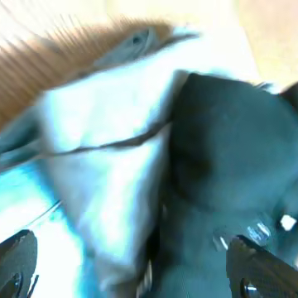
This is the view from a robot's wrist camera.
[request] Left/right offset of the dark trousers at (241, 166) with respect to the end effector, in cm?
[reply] Right 6.2 centimetres
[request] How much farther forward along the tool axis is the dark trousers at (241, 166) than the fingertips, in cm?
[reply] Approx. 6.2 centimetres
